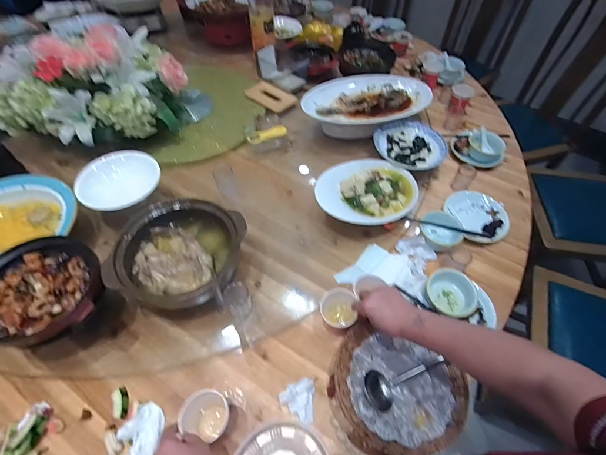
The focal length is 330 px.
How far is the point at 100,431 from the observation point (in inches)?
24.62

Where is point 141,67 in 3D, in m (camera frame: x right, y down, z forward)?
(-0.492, -0.490, 1.017)

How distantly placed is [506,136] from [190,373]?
120.1 cm

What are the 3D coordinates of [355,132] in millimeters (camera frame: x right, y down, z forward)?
(174, -309, 1041)

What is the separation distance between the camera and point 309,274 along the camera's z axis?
2.637 feet

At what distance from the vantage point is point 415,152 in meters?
0.98

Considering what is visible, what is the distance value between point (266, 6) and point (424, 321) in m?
1.22

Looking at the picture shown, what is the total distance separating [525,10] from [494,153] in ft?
3.66

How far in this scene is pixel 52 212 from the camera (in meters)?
0.84

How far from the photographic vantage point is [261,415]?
633mm

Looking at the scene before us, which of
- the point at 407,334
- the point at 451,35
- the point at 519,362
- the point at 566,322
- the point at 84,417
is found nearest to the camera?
the point at 519,362

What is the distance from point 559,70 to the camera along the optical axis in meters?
1.46

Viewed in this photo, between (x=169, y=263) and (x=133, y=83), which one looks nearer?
(x=169, y=263)

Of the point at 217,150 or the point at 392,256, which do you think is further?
the point at 217,150

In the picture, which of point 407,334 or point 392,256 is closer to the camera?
point 407,334

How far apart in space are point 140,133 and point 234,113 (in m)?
0.30

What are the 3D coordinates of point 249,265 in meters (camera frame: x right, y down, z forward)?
(-0.126, 0.091, 0.803)

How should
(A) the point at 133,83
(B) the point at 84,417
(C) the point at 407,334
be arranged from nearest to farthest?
(C) the point at 407,334 < (B) the point at 84,417 < (A) the point at 133,83

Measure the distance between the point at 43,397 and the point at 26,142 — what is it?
0.72m

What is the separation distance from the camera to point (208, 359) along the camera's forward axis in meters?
0.69

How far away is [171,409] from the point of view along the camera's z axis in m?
0.64

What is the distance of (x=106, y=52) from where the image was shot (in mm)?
950

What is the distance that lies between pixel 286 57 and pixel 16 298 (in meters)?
1.10
